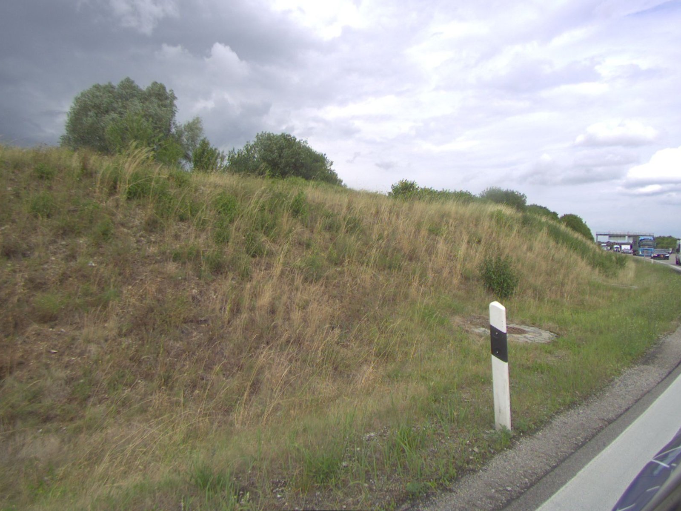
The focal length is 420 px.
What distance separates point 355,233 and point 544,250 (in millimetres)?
14760

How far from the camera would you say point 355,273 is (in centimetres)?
888

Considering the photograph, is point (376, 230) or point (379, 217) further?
point (379, 217)

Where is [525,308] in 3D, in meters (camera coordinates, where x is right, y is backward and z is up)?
(4.42, -10.27, -1.21)

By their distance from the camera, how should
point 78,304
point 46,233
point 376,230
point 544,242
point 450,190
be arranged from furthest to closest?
point 450,190, point 544,242, point 376,230, point 46,233, point 78,304

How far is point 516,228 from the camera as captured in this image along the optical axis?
70.4ft

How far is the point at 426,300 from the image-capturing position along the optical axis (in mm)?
9210

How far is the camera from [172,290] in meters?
6.09

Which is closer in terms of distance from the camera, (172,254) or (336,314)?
(172,254)

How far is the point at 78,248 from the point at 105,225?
2.12 feet

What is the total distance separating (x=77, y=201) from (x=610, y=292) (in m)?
18.2

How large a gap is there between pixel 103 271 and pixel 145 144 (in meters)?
3.59

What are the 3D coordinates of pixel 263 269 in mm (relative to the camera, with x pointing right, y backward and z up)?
(-1401, -7647, -239)

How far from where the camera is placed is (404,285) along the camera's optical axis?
9.08 metres

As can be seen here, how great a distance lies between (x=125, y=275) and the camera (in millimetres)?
5978

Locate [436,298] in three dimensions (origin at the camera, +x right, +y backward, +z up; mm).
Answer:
(2072, -9266, -901)

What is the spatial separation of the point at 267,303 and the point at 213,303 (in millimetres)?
903

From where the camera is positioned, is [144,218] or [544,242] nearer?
[144,218]

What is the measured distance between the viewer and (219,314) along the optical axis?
20.0 feet

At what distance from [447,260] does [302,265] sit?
563 centimetres

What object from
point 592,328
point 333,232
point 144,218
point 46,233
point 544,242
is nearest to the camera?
point 46,233

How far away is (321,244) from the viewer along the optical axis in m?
9.40

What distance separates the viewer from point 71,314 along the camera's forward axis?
5.13 metres
